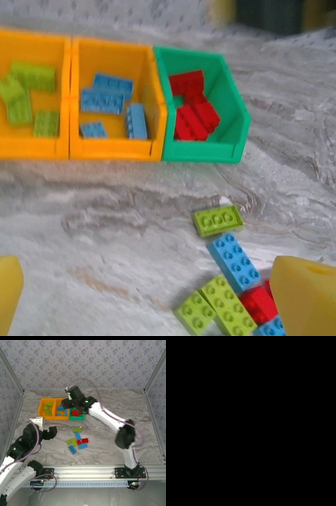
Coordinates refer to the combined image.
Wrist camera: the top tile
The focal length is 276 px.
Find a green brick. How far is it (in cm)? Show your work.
Location: (217, 219)
Opposite edges: (214, 208), (221, 232)
Apparent size = sqrt((221 - 214)^2 + (232 - 208)^2) = 25 px
Actual size: about 3.3 cm
Depth = focal length * actual size / apparent size = 276 * 3.3 / 25 = 36.4 cm
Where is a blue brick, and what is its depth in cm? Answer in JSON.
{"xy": [236, 261], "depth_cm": 33.0}
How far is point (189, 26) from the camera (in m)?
0.621
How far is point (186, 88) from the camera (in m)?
0.457
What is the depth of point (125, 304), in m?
0.298
